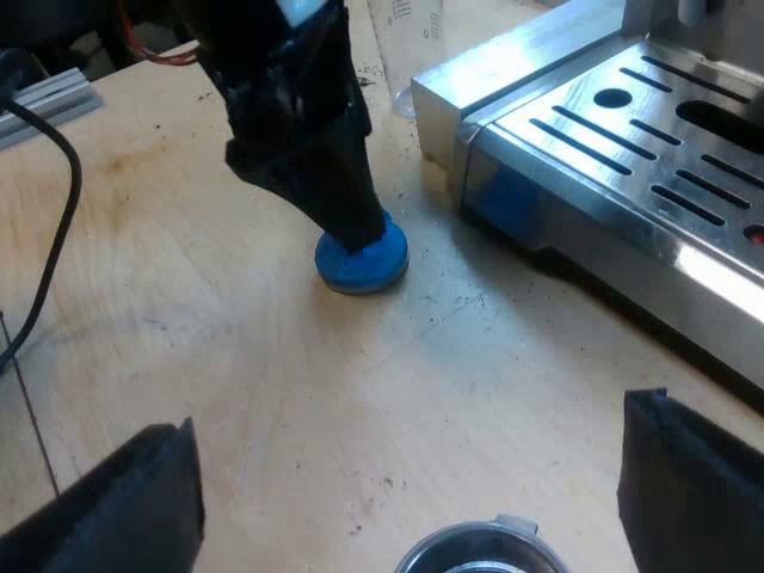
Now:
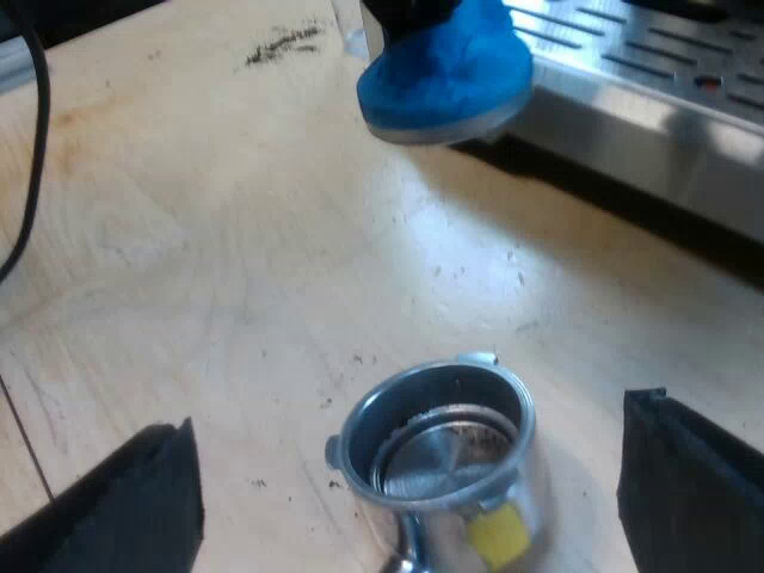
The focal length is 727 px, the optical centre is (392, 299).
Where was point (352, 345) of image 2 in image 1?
[384, 466]
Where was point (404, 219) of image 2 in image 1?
[442, 321]
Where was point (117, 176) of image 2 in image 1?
[164, 239]
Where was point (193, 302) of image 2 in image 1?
[233, 397]
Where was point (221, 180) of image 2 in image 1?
[265, 256]
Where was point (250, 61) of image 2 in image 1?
hidden
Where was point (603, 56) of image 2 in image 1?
[654, 188]
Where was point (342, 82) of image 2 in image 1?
[388, 150]
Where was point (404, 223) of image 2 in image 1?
[441, 327]
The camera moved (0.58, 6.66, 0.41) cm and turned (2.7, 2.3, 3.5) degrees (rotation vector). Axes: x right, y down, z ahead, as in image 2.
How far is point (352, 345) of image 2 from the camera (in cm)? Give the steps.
In image 1: (384, 466)
Lens distortion: small
Without the rotation = (384, 466) rotated by (-2.7, -2.3, -3.5) degrees = (366, 504)
Shift in y = 504 - 345 = 159 px
Pixels from centre = 504 - 299 = 205 px
Depth = (focal length * move down - pixels from centre * move ahead) / shift = (727 * 6.66 - 205 * 0.41) / 159 = (4841.82 - 84.05) / 159 = 4757.77 / 159 = 29.9 cm
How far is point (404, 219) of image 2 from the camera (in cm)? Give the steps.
In image 1: (442, 321)
Lens distortion: small
Without the rotation = (442, 321) rotated by (-2.7, -2.3, -3.5) degrees = (415, 353)
Shift in y = 353 - 219 = 134 px
Pixels from centre = 353 - 299 = 54 px
Depth = (focal length * move down - pixels from centre * move ahead) / shift = (727 * 6.66 - 54 * 0.41) / 134 = (4841.82 - 22.14) / 134 = 4819.68 / 134 = 36.0 cm
